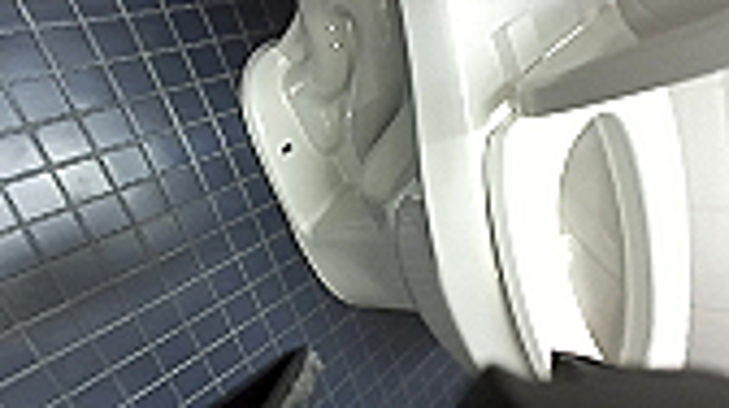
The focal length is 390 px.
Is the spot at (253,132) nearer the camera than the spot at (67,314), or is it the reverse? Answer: The spot at (67,314) is closer to the camera.
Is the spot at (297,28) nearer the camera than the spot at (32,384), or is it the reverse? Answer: The spot at (32,384) is closer to the camera.
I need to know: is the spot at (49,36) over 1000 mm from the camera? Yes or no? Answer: No
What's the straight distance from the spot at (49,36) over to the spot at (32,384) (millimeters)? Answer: About 422 mm apart.
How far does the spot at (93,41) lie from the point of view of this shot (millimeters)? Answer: I'd estimate 499 mm.
